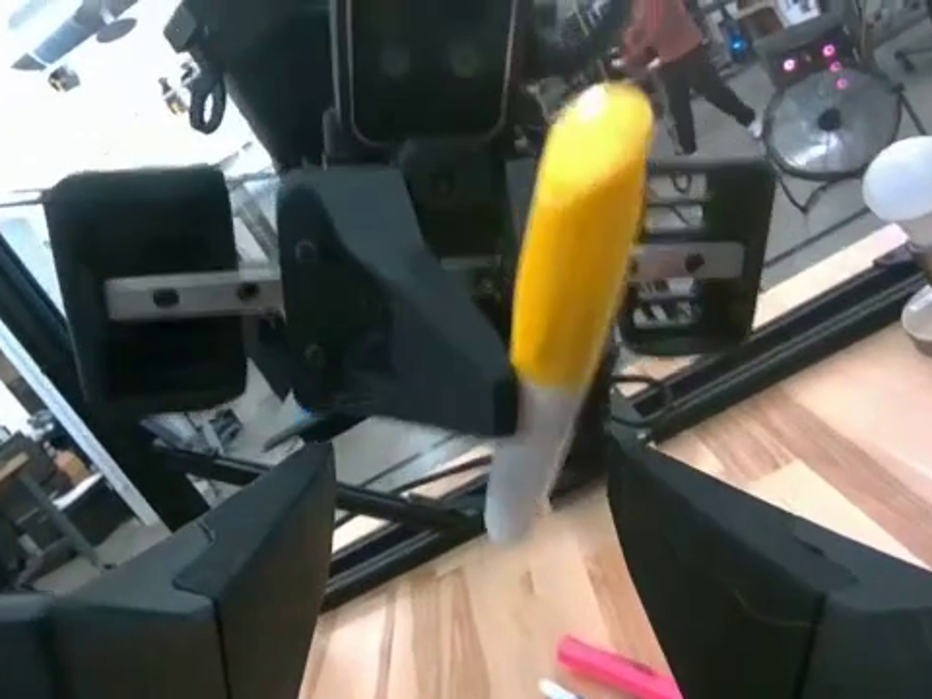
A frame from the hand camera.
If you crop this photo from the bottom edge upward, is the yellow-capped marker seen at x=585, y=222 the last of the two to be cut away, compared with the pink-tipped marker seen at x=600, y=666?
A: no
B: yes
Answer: B
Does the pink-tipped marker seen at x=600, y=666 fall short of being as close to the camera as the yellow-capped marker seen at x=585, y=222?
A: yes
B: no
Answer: A
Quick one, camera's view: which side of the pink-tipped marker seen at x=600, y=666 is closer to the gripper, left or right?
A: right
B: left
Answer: B
